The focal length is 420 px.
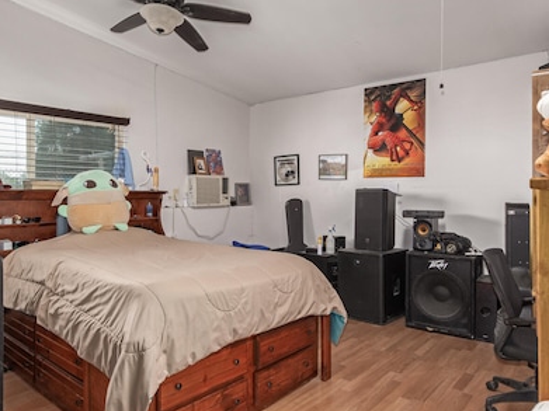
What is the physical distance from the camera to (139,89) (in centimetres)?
435

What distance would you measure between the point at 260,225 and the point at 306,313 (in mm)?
3062

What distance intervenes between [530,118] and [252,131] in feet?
10.4

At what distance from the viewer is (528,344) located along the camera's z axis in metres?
2.40

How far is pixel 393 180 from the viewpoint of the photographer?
4.55 m

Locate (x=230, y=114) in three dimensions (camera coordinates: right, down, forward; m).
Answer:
(-0.57, -1.18, 5.39)

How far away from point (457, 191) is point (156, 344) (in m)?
3.37

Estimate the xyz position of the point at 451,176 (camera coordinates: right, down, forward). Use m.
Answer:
(1.69, -0.29, 4.20)

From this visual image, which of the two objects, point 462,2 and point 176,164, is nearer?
point 462,2

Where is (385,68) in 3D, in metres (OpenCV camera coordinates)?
(1.08, -1.36, 4.21)

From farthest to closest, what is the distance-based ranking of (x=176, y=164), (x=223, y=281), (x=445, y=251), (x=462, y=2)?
(x=176, y=164) → (x=445, y=251) → (x=462, y=2) → (x=223, y=281)

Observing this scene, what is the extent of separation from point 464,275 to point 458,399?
51.0 inches

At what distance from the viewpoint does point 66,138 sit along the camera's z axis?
3.80 m

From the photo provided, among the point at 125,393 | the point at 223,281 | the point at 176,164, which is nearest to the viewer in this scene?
the point at 125,393

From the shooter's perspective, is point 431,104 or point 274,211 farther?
point 274,211

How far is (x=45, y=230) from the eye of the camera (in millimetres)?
3450

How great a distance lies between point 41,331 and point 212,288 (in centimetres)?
121

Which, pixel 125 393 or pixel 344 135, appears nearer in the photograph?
pixel 125 393

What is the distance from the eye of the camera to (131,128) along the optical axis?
4277 millimetres

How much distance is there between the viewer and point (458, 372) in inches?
119

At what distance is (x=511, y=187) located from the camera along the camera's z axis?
388 cm

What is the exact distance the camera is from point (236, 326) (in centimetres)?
214

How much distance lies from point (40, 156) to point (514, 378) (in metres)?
4.06
